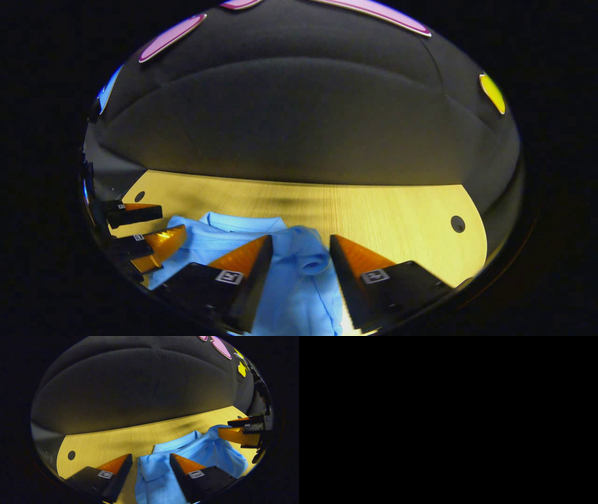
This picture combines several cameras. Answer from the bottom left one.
Question: I'd like to know how much farther the wooden table at (110, 440) is than pixel (176, 459) from where the camera is. Report lengths in centimetres. Answer in JSON.
Answer: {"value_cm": 11.2}

Question: From where this photo was taken, how far away is the light blue shirt at (191, 447) (centimetres)? Answer in JSON.
Answer: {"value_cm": 17.9}

Question: What's the distance from my viewpoint to pixel (153, 438) (centimetres)? Answer in JSON.
Answer: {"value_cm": 23.1}

Question: Check: pixel (182, 443) nearer than 40cm to camera? Answer in JSON.
Answer: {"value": true}

Question: Say the depth of pixel (96, 420). Report lengths in centimetres. Answer in JSON.
Answer: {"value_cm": 19.9}

Question: I need to know: is pixel (185, 418) over 10cm from the camera? Answer in JSON.
Answer: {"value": true}

